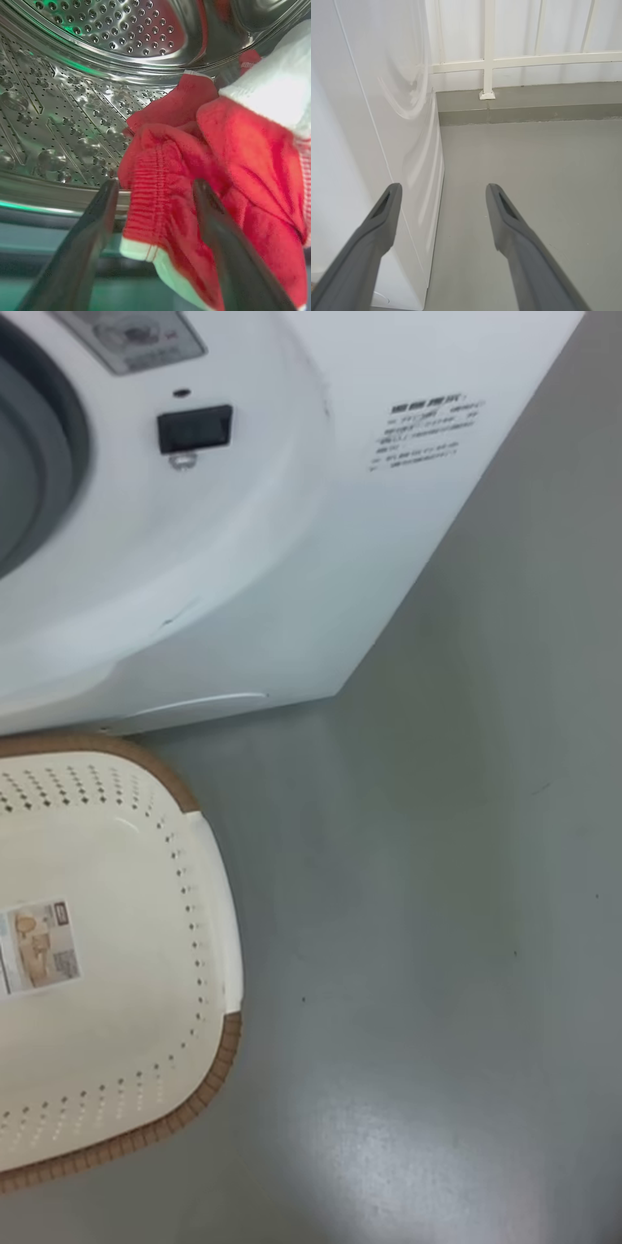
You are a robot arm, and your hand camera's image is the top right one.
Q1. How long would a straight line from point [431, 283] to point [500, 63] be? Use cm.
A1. 98.1 cm

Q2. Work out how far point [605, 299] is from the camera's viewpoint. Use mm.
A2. 435 mm

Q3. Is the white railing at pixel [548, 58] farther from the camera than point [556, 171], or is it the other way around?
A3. the white railing at pixel [548, 58]

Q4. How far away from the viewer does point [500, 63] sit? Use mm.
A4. 1066 mm

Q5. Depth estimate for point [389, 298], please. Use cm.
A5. 34.1 cm

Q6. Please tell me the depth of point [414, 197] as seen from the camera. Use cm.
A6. 33.9 cm

